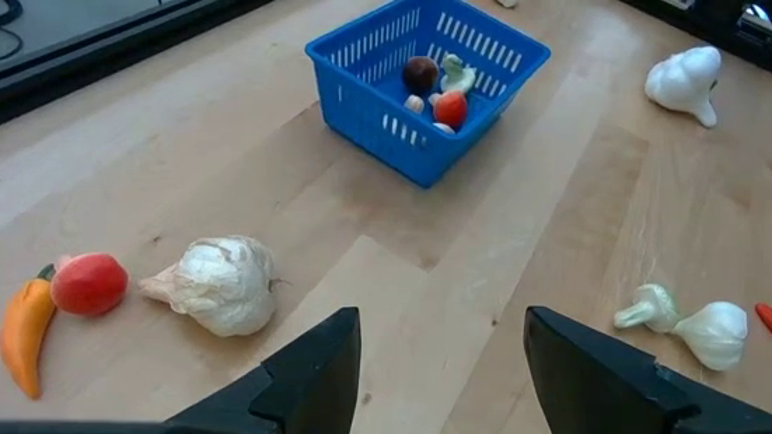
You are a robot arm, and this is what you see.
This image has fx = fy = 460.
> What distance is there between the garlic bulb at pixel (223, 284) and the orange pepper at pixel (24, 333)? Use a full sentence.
The 3D distance between the garlic bulb and the orange pepper comes to 86 mm.
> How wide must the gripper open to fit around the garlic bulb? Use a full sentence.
The span of the garlic bulb from edge to edge is 48 mm.
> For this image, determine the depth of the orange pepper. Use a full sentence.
The camera is separated from the orange pepper by 187 mm.
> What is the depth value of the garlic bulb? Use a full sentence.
As far as I can tell, the garlic bulb is 187 mm from the camera.
